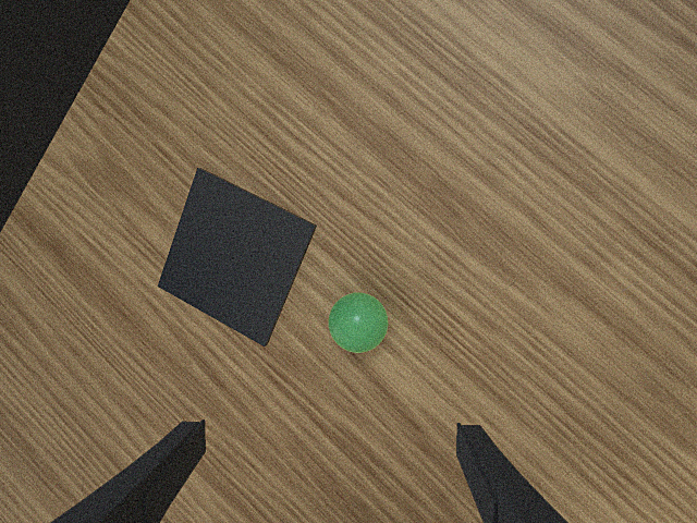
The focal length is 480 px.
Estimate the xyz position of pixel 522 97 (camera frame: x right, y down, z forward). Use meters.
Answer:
(0.113, -0.107, 0.311)

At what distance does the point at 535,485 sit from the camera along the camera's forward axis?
0.34 metres

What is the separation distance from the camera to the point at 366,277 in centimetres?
35.8

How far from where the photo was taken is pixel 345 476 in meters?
0.39

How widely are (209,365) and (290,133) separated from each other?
205mm

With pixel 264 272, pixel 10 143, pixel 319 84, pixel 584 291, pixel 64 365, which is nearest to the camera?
pixel 584 291

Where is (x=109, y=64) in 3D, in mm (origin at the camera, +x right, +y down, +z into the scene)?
(-197, -162, 393)

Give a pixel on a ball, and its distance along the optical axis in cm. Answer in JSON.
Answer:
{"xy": [357, 323], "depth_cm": 32.0}

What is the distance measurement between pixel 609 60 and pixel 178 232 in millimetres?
331

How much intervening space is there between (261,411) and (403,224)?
19.6cm

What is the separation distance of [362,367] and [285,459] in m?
0.11

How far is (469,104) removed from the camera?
12.61 inches

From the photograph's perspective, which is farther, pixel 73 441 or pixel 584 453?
pixel 73 441

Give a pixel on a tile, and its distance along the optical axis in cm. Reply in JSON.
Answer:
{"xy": [235, 255], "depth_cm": 37.9}

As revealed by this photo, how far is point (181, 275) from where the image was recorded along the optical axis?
1.299 feet

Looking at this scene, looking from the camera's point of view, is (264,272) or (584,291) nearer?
(584,291)

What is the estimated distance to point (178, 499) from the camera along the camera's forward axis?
438mm

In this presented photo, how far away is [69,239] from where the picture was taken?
43.0 cm

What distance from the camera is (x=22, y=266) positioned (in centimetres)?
45.0
